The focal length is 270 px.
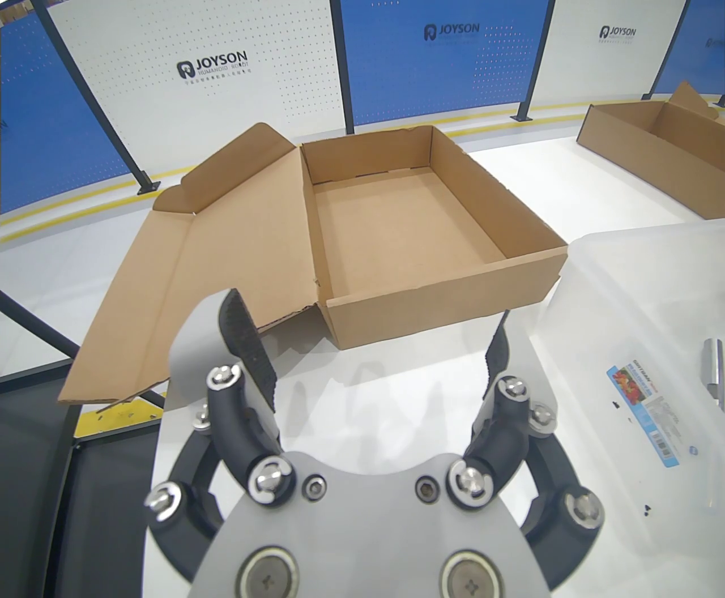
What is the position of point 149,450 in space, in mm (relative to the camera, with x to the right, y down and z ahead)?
(-597, 449, 761)

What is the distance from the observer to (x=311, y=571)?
47mm

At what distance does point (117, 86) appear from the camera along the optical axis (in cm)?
133.3

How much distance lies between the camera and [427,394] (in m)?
0.225

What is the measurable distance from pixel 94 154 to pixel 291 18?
1367 mm

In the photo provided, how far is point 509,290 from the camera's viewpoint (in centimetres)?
24.0

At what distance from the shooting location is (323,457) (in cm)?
20.4

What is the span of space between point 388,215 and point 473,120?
2.199 meters

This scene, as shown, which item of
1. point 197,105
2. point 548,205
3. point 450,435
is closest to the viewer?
point 450,435

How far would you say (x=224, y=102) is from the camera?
5.054 ft

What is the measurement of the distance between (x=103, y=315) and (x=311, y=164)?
34.4 cm

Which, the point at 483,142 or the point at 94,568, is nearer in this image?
the point at 94,568

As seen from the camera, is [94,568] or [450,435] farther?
[94,568]

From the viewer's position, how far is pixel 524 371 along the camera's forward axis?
90mm

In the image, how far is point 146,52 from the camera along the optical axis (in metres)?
1.295

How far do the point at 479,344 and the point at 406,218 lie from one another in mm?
208

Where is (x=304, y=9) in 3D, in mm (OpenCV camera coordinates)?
(-262, -1581, 1381)

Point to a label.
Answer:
(651, 413)
